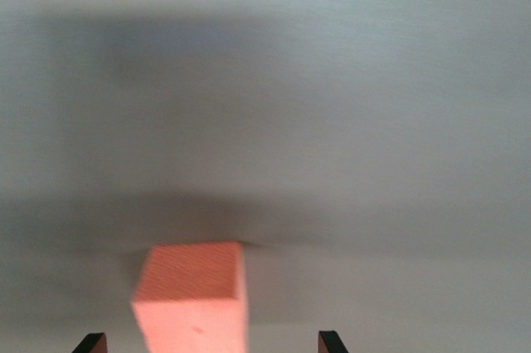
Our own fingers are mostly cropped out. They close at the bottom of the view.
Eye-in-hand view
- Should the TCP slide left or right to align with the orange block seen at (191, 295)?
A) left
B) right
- A
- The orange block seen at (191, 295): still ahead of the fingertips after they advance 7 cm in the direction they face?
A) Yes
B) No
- B
